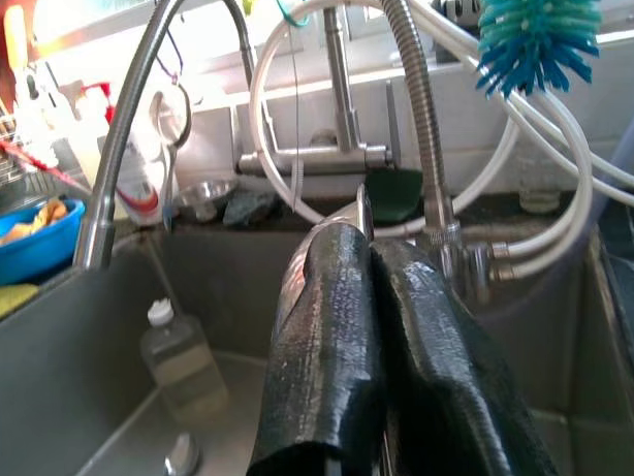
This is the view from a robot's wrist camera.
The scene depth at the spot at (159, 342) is 49.3 cm.
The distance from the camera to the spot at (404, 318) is 6.5 cm.
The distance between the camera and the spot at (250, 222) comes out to 48.9 cm.
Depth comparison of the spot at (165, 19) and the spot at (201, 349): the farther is the spot at (201, 349).
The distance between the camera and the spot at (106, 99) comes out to 51.9 cm.
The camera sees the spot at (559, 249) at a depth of 25.9 cm.
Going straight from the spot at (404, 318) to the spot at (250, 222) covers 43.6 cm.
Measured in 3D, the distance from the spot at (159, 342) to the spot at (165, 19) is 35.9 cm.
